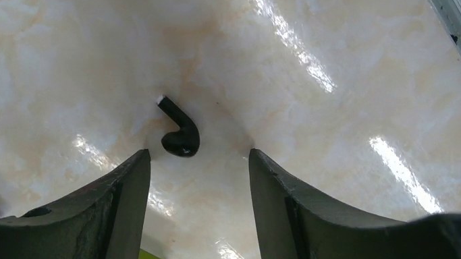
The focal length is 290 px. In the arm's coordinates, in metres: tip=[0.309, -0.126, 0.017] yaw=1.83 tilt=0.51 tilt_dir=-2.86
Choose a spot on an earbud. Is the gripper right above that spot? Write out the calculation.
Earbud: pixel (180, 142)
Going straight down, the gripper lands at: (199, 152)
Offset right in the image ≈ -0.009 m
Offset up in the image ≈ 0.010 m
Image right, in the arm's axes = (cos(yaw), sin(yaw)) = (cos(1.83), sin(1.83)) = (-0.256, 0.967)
Image up, in the arm's axes = (-sin(yaw), cos(yaw)) = (-0.967, -0.256)
Move = offset right × image right + offset up × image up = -0.009 × (-0.256, 0.967) + 0.010 × (-0.967, -0.256) = (-0.007, -0.011) m
Target = tip + move = (0.309, -0.126) + (-0.007, -0.011) = (0.302, -0.137) m
Length of the move = √((-0.007)² + (-0.011)²) = 0.013 m
Lined up (within 0.02 m)? 0.013 < 0.02, so yes
